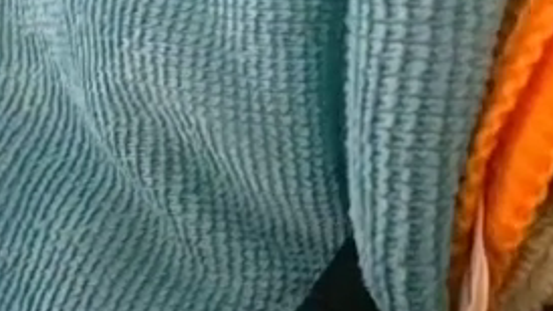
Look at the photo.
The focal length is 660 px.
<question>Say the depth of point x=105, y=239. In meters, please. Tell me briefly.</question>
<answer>The distance between the lens and point x=105, y=239 is 0.127 meters.</answer>
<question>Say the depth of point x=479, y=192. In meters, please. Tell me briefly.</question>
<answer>The distance between the lens and point x=479, y=192 is 0.080 meters.</answer>
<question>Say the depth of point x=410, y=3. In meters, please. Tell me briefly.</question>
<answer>The distance between the lens and point x=410, y=3 is 0.076 meters.</answer>
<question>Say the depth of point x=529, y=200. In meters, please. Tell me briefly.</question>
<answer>The distance between the lens and point x=529, y=200 is 0.077 meters.</answer>
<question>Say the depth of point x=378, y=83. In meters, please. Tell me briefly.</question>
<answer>The distance between the lens and point x=378, y=83 is 0.079 meters.</answer>
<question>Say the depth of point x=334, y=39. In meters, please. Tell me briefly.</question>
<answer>The distance between the lens and point x=334, y=39 is 0.100 meters.</answer>
